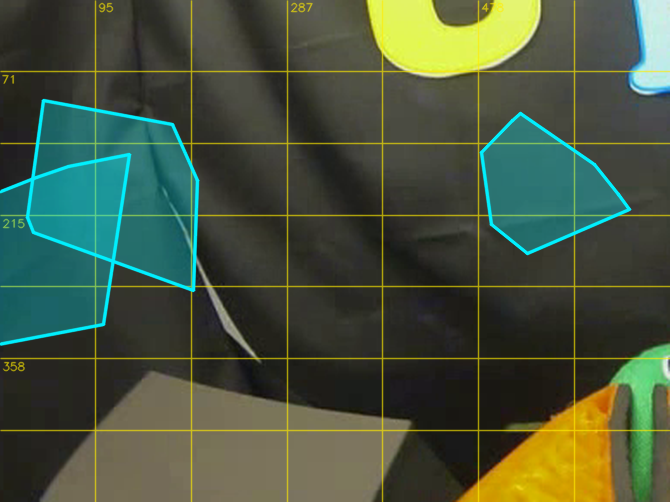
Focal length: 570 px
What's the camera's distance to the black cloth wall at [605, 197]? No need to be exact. roughly 0.79 meters
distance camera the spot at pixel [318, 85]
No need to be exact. roughly 0.92 meters
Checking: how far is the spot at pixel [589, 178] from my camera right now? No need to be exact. roughly 0.79 meters
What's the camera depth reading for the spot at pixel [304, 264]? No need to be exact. roughly 1.05 meters
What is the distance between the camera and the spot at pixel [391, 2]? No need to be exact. roughly 0.83 meters
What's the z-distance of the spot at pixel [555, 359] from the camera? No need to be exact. roughly 0.94 meters
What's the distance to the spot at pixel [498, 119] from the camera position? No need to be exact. roughly 0.83 meters
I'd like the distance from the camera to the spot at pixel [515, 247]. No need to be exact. roughly 0.89 meters
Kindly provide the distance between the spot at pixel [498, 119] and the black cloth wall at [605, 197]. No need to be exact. roughly 0.22 meters
